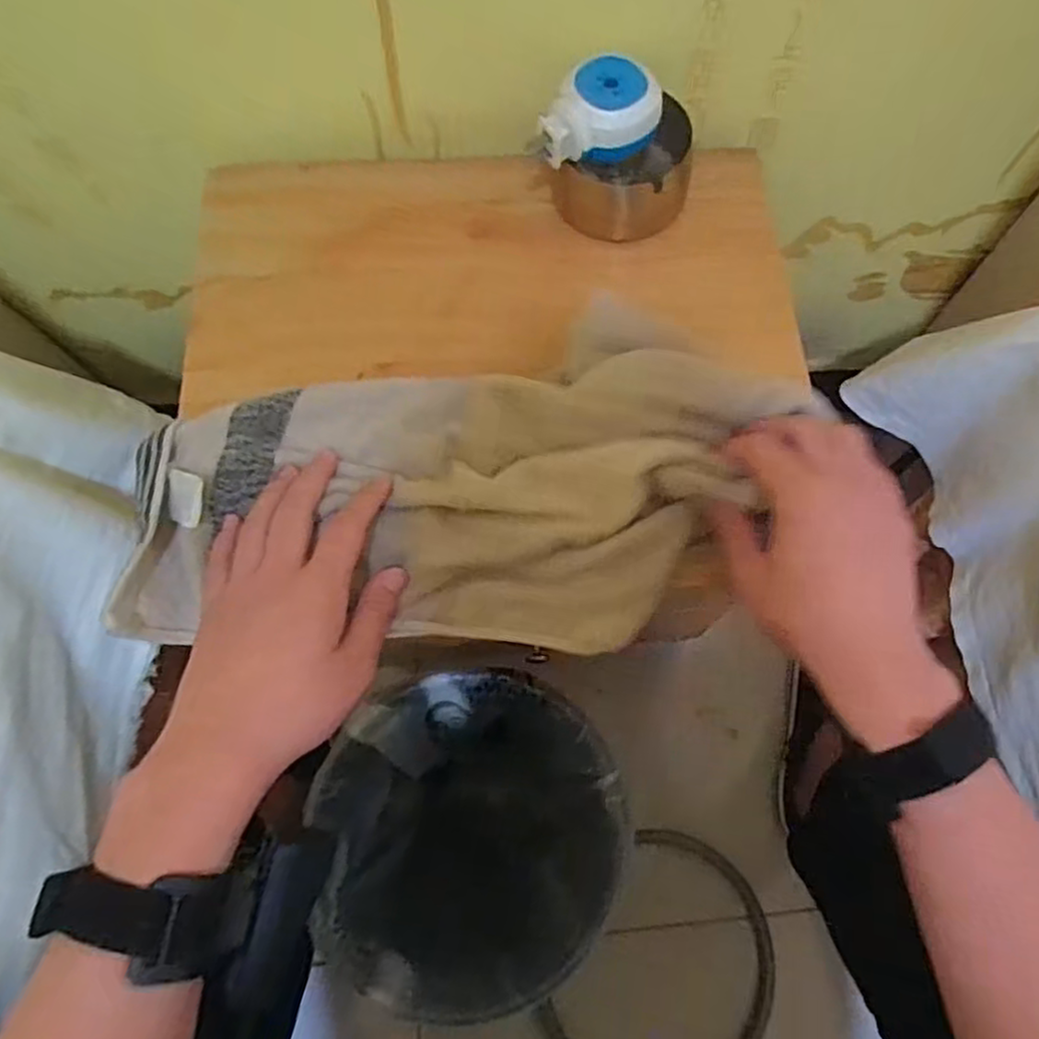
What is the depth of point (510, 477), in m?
0.374
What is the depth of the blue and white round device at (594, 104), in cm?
43.3
